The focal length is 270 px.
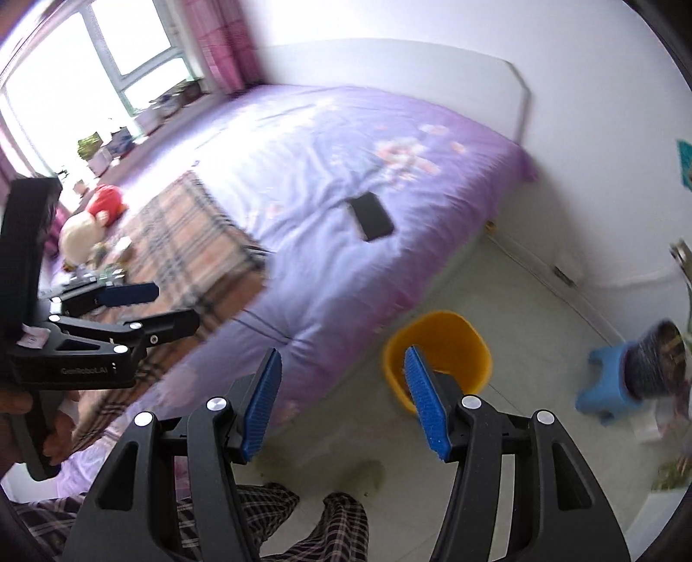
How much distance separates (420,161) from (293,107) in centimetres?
85.8

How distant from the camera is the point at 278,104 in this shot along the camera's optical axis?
1210mm

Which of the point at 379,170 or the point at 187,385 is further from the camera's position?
the point at 379,170

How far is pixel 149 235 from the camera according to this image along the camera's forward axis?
34.2 cm

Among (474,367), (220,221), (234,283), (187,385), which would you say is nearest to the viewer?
(234,283)

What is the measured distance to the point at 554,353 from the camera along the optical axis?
0.768 m

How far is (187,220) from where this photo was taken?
1.072 ft

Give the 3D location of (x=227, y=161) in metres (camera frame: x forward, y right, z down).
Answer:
(0.960, -0.500, -0.524)

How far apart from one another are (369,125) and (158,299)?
2.914ft

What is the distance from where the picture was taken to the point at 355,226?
1.948 feet

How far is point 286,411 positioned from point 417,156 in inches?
29.00

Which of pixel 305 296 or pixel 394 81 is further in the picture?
pixel 394 81

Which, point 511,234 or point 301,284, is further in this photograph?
point 511,234

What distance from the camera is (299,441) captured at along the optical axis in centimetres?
78.7

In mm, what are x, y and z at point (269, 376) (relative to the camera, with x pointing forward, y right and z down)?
(101, -31, 38)

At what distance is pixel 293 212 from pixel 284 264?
0.175 metres

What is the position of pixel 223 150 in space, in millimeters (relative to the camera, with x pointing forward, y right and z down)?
(1040, -571, -632)

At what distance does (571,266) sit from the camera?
737mm

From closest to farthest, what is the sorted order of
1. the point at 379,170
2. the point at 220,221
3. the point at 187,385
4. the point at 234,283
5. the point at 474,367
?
1. the point at 234,283
2. the point at 220,221
3. the point at 187,385
4. the point at 474,367
5. the point at 379,170

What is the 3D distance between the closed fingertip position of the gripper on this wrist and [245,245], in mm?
191

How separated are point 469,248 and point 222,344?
95.7 cm

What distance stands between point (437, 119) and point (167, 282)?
914mm

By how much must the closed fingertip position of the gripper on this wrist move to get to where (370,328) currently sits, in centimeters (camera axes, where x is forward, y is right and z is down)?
(41.6, 5.0, 5.5)

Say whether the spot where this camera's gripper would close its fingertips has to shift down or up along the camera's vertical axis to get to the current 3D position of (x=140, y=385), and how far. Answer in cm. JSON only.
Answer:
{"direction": "down", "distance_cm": 8.3}

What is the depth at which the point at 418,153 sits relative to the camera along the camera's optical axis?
2.262 ft

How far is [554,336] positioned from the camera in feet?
2.628

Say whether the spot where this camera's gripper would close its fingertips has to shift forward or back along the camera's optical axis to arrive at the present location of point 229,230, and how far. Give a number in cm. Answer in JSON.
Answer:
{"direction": "forward", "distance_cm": 15.6}
